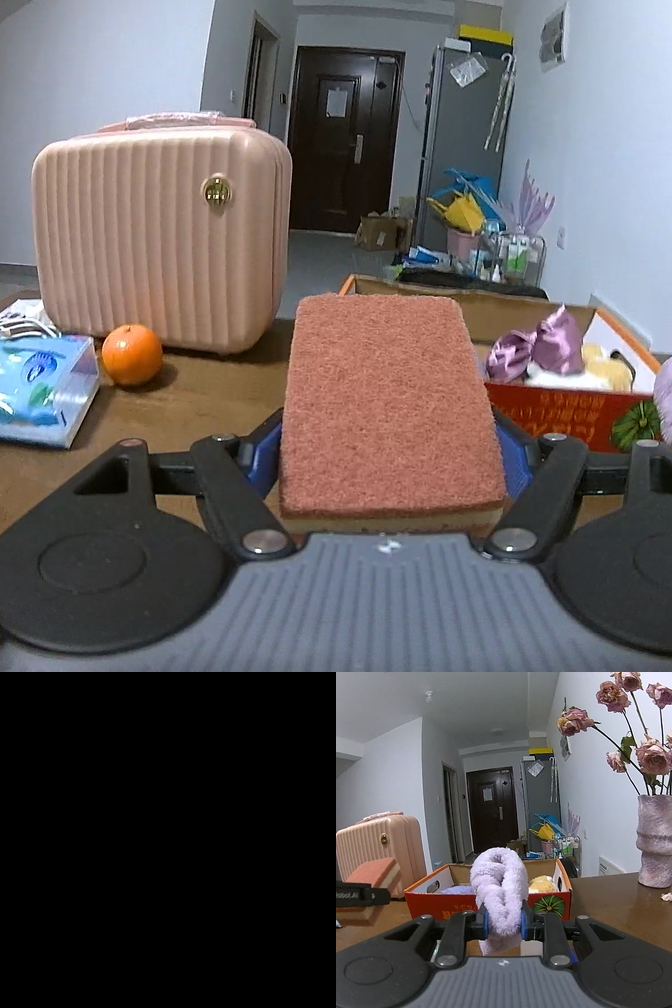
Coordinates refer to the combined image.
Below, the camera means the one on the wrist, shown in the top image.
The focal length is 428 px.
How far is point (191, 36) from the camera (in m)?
2.018
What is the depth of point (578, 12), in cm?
147.0
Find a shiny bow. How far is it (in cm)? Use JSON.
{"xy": [542, 342], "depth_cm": 38.3}
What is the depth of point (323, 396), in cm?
13.5
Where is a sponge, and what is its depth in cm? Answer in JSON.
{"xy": [389, 405], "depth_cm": 13.3}
